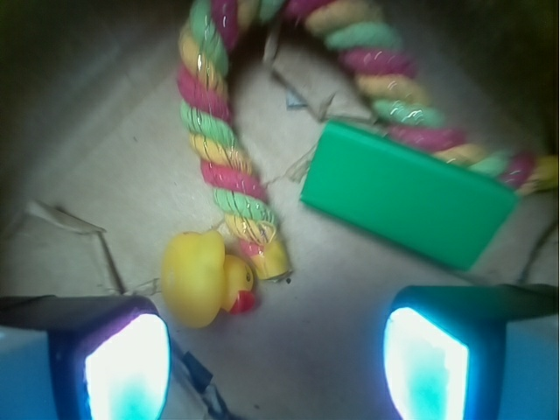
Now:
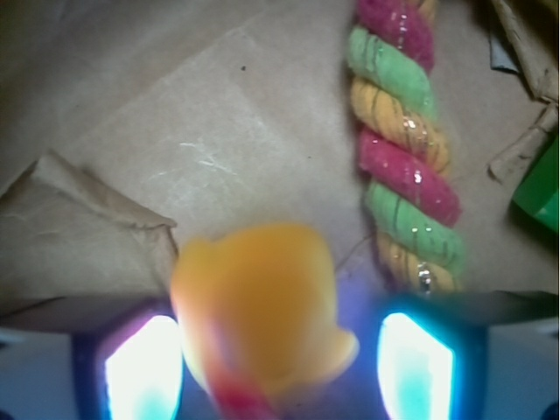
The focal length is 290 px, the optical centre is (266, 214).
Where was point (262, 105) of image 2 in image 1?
[147, 157]
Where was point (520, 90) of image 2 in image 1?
[309, 118]
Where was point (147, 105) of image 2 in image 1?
[87, 166]
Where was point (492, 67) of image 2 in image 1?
[287, 108]
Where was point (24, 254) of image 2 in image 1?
[31, 256]
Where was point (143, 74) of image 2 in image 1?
[83, 150]
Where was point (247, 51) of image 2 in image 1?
[137, 127]
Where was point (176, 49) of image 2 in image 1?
[99, 132]
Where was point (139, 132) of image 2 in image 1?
[84, 182]
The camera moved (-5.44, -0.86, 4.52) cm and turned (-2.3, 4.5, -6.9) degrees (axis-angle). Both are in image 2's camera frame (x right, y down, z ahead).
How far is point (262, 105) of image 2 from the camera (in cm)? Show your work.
In image 1: (147, 157)
Lens distortion: small
With the camera's turn undone = (147, 157) rotated by (2.3, -4.5, 6.9) degrees = (127, 127)
Shift in x = 127 − 262 = -135 px
Pixels from centre = 127 − 266 = -139 px
Depth = (focal length × move right − pixels from centre × move ahead) ÷ shift = (290 × (-5.44) − (-139) × 4.52) ÷ (-135) = (-1577.6 − (-628.28)) ÷ (-135) = -949.32 ÷ (-135) = 7.0 cm
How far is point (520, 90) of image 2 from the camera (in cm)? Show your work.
In image 1: (309, 118)
Lens distortion: too large to triangulate
Depth by eye ≈ 6.9 cm
